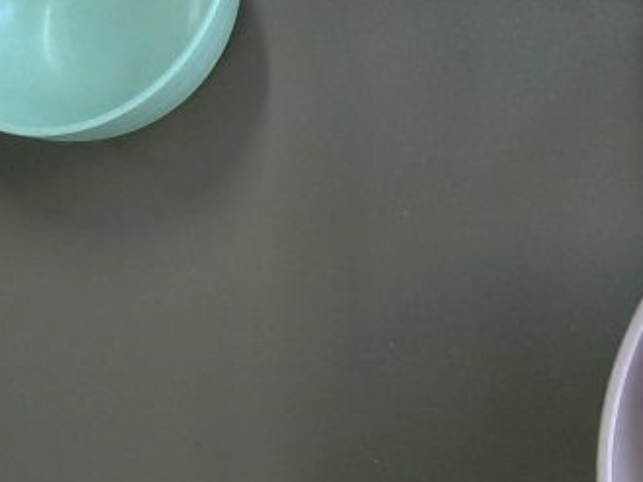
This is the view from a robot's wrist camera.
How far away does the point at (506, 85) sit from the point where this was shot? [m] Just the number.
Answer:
0.354
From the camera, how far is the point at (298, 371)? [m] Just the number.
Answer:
0.355
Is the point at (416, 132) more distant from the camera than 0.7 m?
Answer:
no
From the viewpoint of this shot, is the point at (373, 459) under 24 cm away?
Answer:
no
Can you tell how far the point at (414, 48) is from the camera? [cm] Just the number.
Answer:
36.7
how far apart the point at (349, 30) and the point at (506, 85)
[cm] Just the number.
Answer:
6.8
